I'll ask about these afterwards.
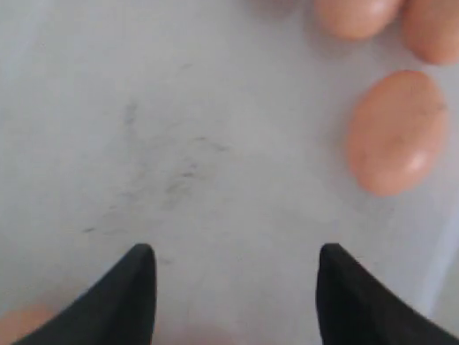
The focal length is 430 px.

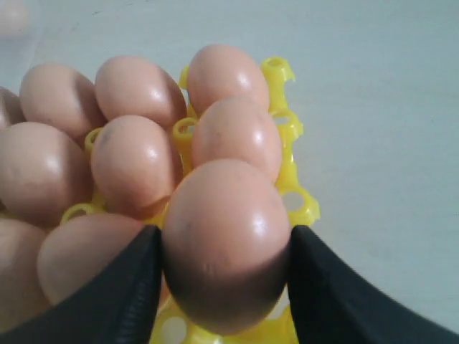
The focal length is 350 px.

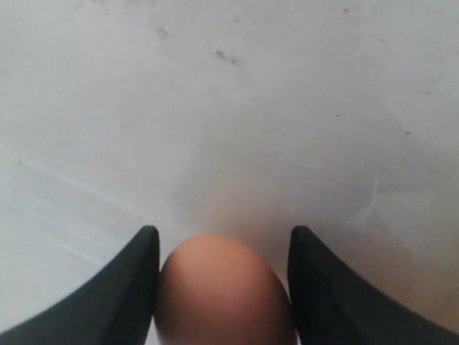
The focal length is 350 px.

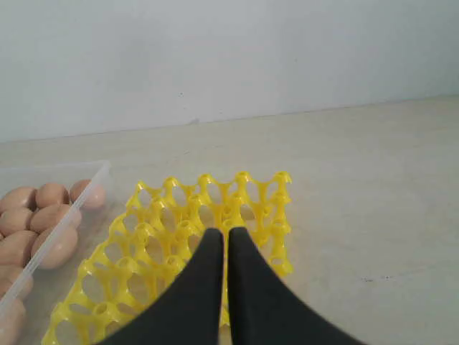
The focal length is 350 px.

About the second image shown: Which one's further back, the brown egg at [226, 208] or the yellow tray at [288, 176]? The yellow tray.
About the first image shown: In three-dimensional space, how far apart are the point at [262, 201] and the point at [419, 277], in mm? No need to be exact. Roughly 90 mm.
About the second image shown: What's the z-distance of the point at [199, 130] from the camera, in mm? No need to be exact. Roughly 150 mm.
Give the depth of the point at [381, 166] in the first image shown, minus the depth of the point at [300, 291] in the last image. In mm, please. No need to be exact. -149 mm.
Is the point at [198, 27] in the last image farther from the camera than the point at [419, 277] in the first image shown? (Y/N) Y.
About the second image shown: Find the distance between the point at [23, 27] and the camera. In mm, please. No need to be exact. Roughly 355 mm.
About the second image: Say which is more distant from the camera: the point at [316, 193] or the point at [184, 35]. The point at [184, 35].
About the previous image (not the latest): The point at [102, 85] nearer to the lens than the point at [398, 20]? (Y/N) N.
